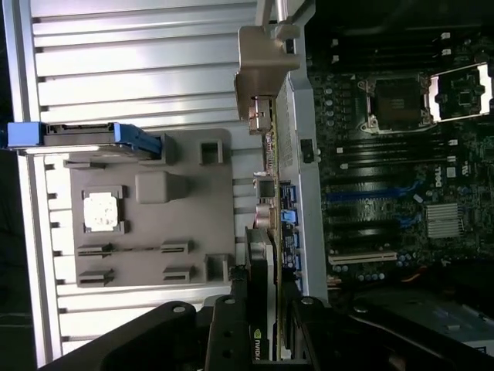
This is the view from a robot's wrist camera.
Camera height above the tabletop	415mm.
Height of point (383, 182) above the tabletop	17mm.
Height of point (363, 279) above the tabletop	19mm.
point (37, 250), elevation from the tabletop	0mm.
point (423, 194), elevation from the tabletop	16mm.
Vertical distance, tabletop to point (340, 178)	17mm.
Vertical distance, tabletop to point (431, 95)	25mm.
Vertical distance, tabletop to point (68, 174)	0mm.
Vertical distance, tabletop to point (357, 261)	29mm.
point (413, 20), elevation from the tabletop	42mm.
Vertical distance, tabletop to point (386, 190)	17mm.
